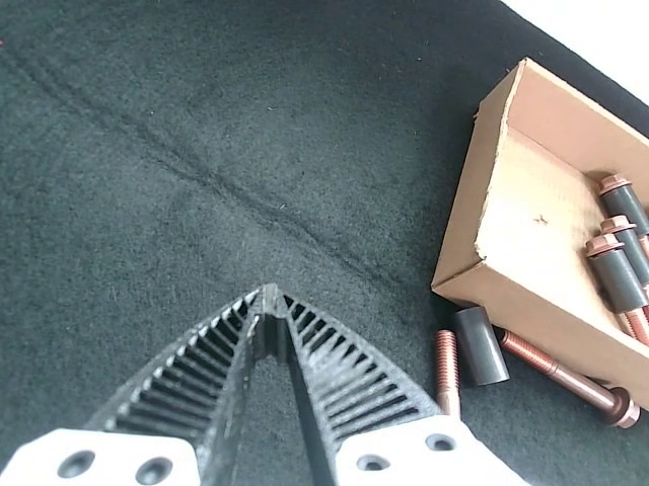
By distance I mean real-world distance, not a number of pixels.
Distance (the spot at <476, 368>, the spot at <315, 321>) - 16 cm
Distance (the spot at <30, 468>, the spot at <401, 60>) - 35 cm
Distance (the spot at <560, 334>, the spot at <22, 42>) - 33 cm
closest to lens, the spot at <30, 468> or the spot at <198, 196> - the spot at <30, 468>
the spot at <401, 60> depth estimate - 35 cm
